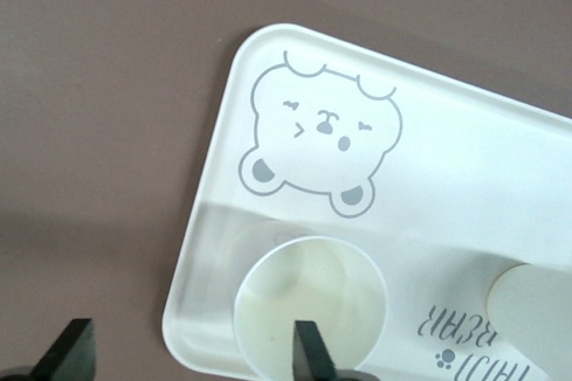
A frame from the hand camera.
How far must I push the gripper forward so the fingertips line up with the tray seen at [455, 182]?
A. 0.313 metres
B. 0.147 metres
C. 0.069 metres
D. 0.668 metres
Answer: B
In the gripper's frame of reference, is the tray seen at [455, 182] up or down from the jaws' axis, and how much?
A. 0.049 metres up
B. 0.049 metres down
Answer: A
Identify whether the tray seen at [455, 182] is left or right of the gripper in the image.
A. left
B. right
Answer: B
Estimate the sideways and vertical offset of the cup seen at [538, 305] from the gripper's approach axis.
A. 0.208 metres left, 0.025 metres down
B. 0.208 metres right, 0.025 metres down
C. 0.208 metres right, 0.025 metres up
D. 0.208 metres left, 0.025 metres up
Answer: B
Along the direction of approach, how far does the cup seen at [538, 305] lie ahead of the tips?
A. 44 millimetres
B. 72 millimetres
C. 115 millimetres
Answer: C
